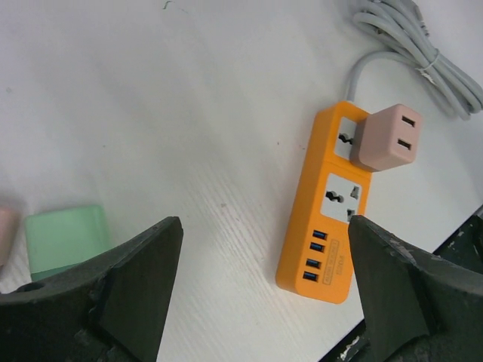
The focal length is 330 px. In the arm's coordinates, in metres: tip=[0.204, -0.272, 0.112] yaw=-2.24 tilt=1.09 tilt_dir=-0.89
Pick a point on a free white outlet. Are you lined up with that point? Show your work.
Free white outlet: at (343, 192)
Going straight down, the gripper lands at: (212, 227)
Error right in the picture ≈ 0.096 m
Error up in the picture ≈ 0.027 m
Picture right, in the arm's axes = (cos(yaw), sin(yaw)) = (cos(-2.24), sin(-2.24)) = (-0.620, -0.784)
Picture up, in the arm's axes = (-sin(yaw), cos(yaw)) = (0.784, -0.620)
Move = error right × picture right + error up × picture up = 0.096 × (-0.620, -0.784) + 0.027 × (0.784, -0.620) = (-0.038, -0.092) m
Target = tip + move = (0.204, -0.272) + (-0.038, -0.092) = (0.166, -0.364) m
Distance to move = √((-0.038)² + (-0.092)²) = 0.100 m
Lined up (within 0.02 m)? 0.100 ≥ 0.02, so no
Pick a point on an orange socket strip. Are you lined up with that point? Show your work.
Orange socket strip: at (314, 273)
Going straight down, the gripper lands at: (212, 227)
Error right in the picture ≈ 0.070 m
Error up in the picture ≈ -0.034 m
Picture right, in the arm's axes = (cos(yaw), sin(yaw)) = (cos(-2.24), sin(-2.24)) = (-0.620, -0.784)
Picture up, in the arm's axes = (-sin(yaw), cos(yaw)) = (0.784, -0.620)
Move = error right × picture right + error up × picture up = 0.070 × (-0.620, -0.784) + (-0.034) × (0.784, -0.620) = (-0.070, -0.034) m
Target = tip + move = (0.204, -0.272) + (-0.070, -0.034) = (0.134, -0.306) m
Distance to move = √((-0.070)² + (-0.034)²) = 0.078 m
Lined up (within 0.02 m)? 0.078 ≥ 0.02, so no
